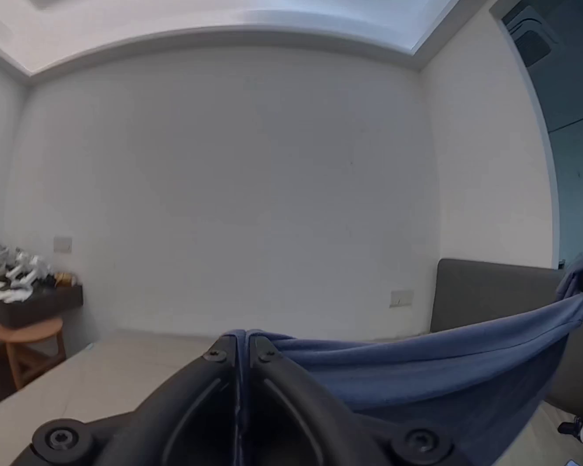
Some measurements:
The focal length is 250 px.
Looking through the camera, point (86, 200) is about 1.17 m away.
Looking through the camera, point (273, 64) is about 1.36 m away.
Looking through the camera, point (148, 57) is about 1.23 m away.
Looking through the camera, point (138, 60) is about 1.22 m away.
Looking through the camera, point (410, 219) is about 1.47 m away.
